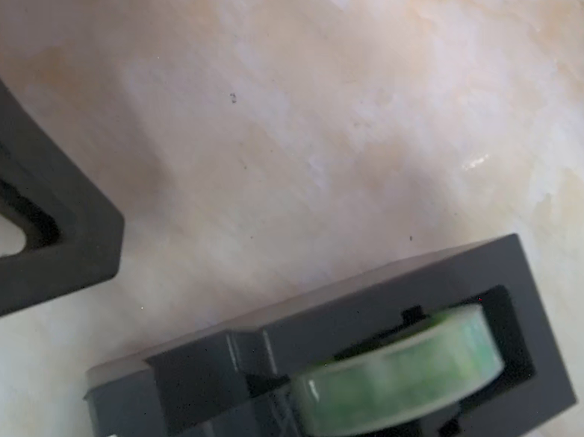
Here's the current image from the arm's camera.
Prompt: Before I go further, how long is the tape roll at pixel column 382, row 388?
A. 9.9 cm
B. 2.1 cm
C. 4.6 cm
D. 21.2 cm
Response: C. 4.6 cm

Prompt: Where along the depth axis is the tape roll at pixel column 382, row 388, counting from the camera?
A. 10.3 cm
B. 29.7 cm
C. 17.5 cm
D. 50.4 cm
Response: A. 10.3 cm

